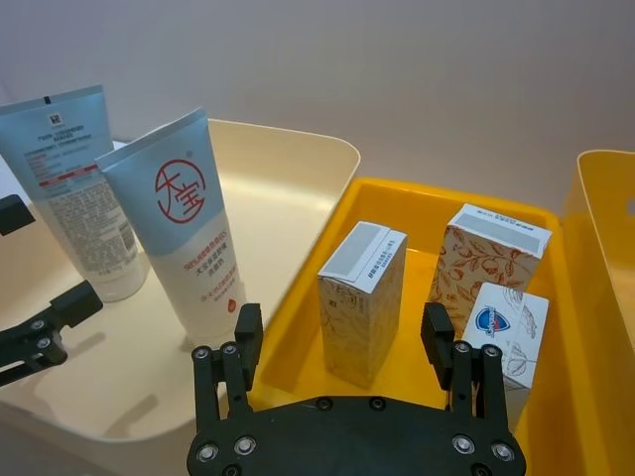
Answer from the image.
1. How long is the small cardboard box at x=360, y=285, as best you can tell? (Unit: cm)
about 11.2 cm
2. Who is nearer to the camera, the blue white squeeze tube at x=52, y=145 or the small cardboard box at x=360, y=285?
the small cardboard box
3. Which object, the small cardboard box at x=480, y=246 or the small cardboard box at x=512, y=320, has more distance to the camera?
the small cardboard box at x=480, y=246
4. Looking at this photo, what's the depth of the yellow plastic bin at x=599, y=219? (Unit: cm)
about 34.9 cm
